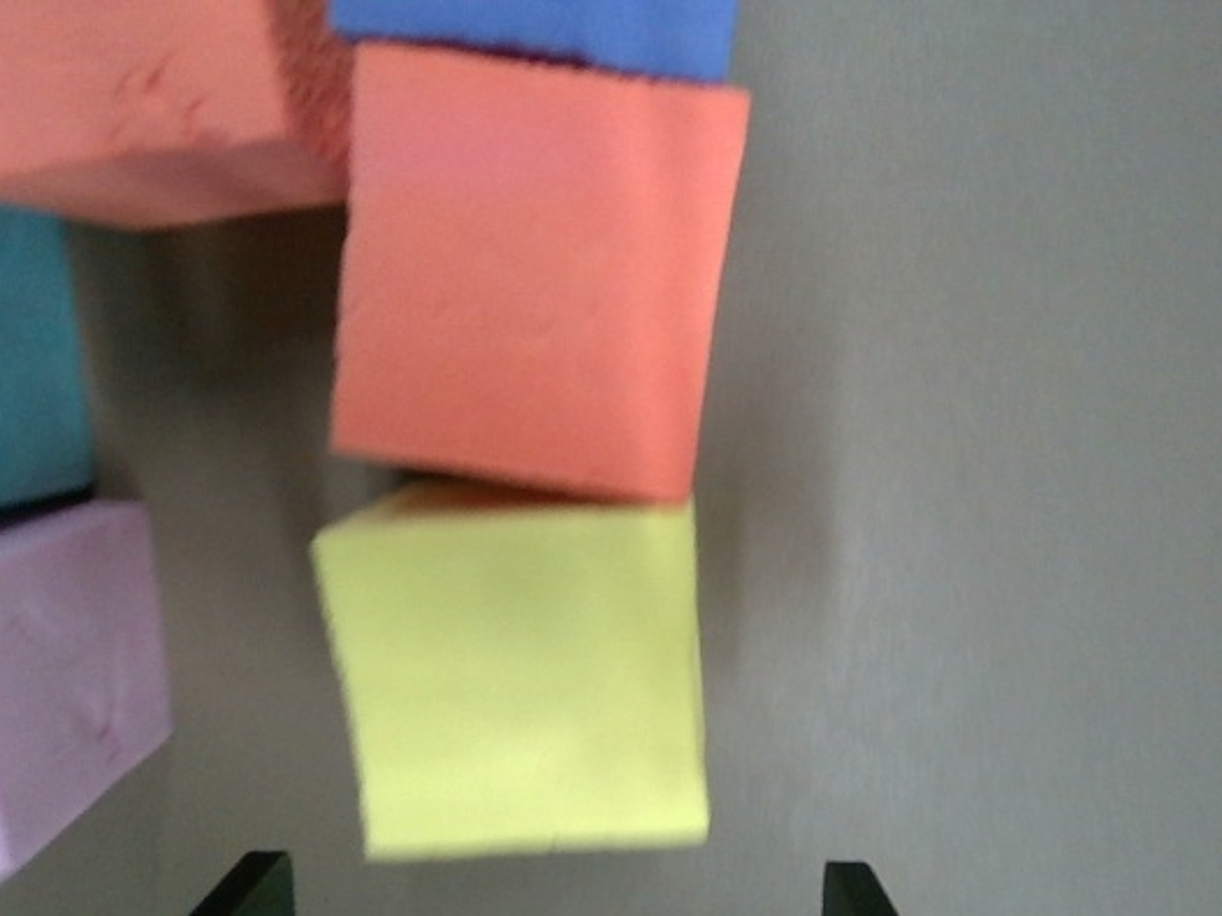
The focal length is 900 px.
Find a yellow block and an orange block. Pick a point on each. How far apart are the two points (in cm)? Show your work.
Yellow block: pixel (513, 631), depth ≈ 14.7 cm
Orange block: pixel (546, 207), depth ≈ 13.3 cm
Offset in the image plane ≈ 6.4 cm
Depth offset = 14.7 - 13.3 = 1.4 cm
Straight-line distance = sqrt(offset in the image plane^2 + depth offset^2) = sqrt(6.4^2 + 1.4^2) = 6.6 cm
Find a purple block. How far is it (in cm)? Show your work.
Pixel: (15, 638)
Edge pixels: (19, 525), (19, 866)
Span in the image = 866 - 525 = 341 px
Physical span ≈ 6.7 cm
Distance from the camera = focal length * physical span / span in the image = 900 * 6.7 / 341 = 17.7 cm
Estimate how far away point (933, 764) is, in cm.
21.3
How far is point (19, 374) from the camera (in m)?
0.18
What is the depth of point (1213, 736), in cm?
20.5
